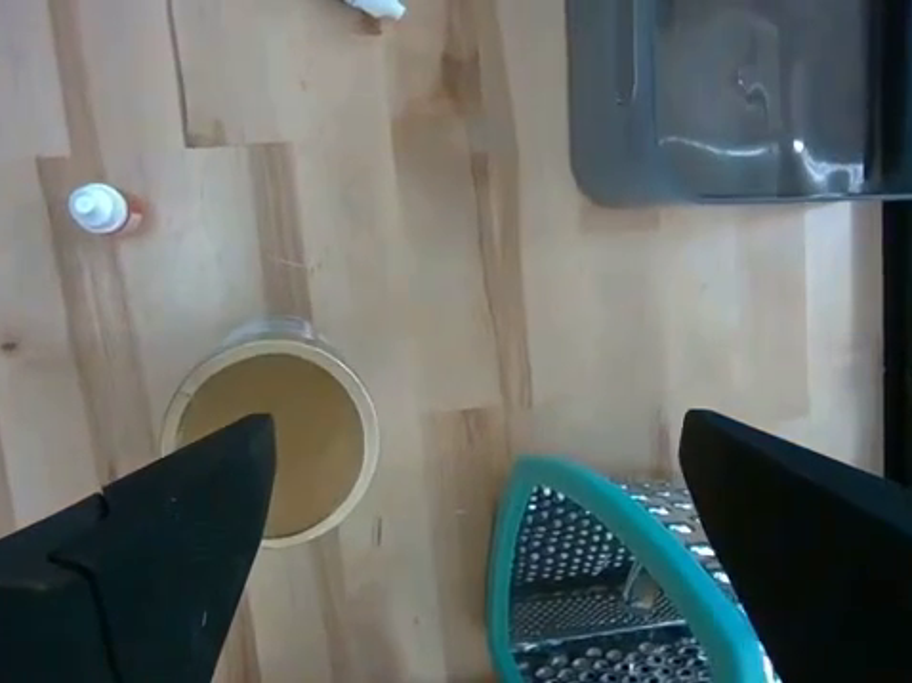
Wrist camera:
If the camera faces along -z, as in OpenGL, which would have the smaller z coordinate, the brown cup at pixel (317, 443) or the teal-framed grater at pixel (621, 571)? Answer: The teal-framed grater
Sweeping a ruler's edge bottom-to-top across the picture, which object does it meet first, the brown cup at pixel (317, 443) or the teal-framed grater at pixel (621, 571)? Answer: The teal-framed grater
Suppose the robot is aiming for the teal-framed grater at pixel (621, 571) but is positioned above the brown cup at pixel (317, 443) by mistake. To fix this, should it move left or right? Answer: Right
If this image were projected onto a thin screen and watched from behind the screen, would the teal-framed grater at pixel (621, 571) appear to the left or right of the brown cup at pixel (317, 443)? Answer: Left
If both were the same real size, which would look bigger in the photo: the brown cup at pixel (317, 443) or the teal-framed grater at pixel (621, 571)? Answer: The brown cup
